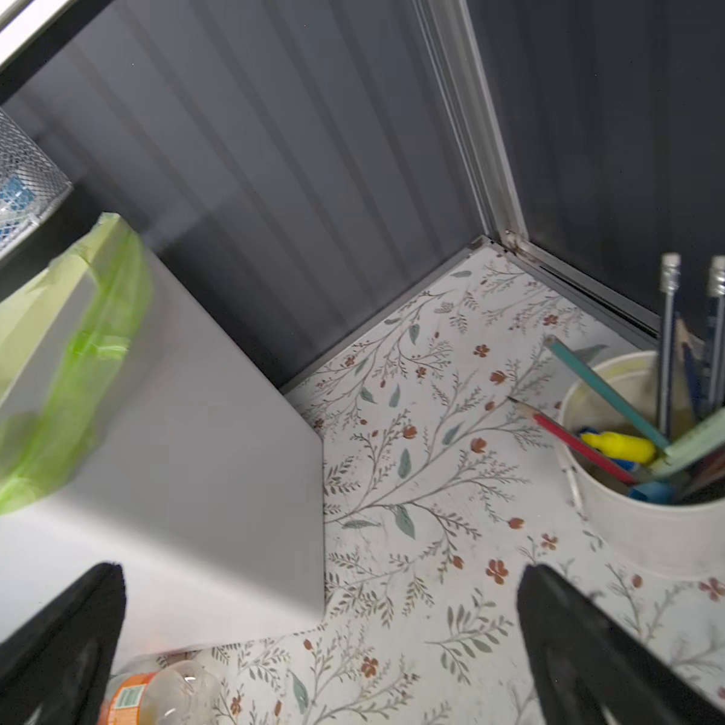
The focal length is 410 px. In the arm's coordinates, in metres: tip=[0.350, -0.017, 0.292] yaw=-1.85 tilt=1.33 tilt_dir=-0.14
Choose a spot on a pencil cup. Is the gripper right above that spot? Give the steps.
Pencil cup: at (679, 542)
Going straight down, the gripper lands: below the picture
Error right in the picture ≈ 0.110 m
Error up in the picture ≈ 0.061 m
Picture right, in the arm's axes = (cos(yaw), sin(yaw)) = (cos(-1.85), sin(-1.85)) = (-0.276, -0.961)
Picture up, in the arm's axes = (-sin(yaw), cos(yaw)) = (0.961, -0.276)
Move = error right · picture right + error up · picture up = 0.110 · (-0.276, -0.961) + 0.061 · (0.961, -0.276) = (0.028, -0.123) m
New position = tip + move = (0.350, -0.017) + (0.028, -0.123) = (0.378, -0.140) m
Length of the move = √(0.028² + (-0.123)²) = 0.126 m
Lined up (within 0.02 m)? 0.126 ≥ 0.02, so no
